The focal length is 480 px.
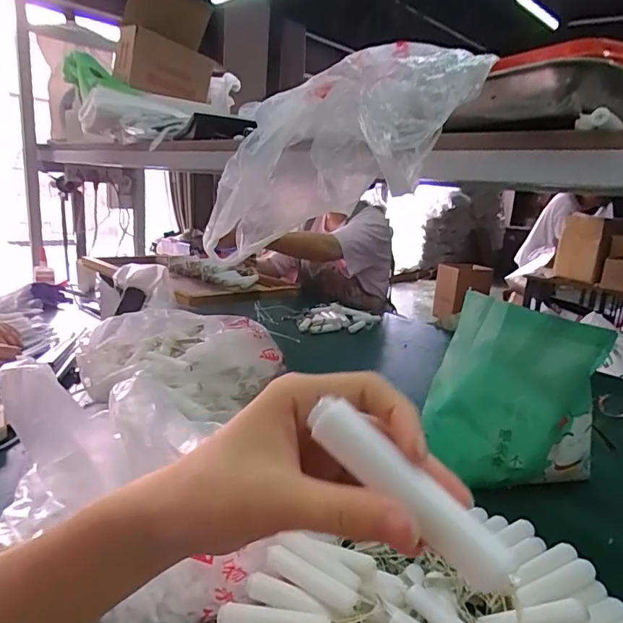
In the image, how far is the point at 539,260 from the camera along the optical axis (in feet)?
8.667

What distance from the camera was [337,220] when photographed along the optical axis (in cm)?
168.1

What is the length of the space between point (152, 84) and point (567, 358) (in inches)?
44.50

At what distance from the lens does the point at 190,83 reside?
3.828 ft

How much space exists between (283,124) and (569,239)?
215.6cm

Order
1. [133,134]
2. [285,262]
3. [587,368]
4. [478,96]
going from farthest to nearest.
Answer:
1. [285,262]
2. [133,134]
3. [587,368]
4. [478,96]

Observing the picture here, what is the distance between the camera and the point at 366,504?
0.571ft

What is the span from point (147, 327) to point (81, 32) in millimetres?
968

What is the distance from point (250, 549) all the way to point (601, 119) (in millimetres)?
462

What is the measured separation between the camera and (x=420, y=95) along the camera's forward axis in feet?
1.428

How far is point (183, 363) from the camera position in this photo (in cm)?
71.4

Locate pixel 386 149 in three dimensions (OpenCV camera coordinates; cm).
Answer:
(6.4, -13.7, 41.0)

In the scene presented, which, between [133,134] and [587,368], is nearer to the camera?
[587,368]

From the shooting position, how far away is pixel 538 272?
2528 millimetres

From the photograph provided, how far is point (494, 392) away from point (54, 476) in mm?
475

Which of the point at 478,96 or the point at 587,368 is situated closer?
the point at 478,96

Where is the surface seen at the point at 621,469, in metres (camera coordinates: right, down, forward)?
(0.441, 0.224, 0.684)

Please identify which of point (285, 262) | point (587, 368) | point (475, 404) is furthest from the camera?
point (285, 262)

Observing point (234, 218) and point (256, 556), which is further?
point (234, 218)

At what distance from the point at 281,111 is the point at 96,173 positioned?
1.223 m

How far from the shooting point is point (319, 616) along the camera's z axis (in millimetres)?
381

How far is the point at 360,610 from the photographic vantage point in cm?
37.2

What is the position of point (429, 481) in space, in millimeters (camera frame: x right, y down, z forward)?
(44, 63, 178)
